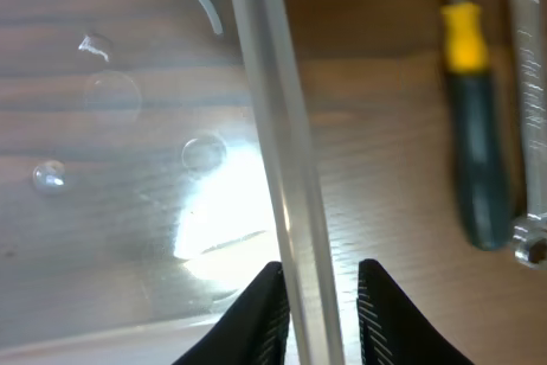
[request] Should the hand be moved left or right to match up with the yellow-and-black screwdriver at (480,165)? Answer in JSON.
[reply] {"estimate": "right"}
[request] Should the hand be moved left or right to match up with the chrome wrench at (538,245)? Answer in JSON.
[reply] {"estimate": "right"}
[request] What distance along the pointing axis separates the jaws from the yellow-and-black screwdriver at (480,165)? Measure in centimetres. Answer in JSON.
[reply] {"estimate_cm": 6.1}
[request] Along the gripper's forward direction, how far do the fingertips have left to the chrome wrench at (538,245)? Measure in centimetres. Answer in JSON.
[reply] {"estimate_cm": 7.2}
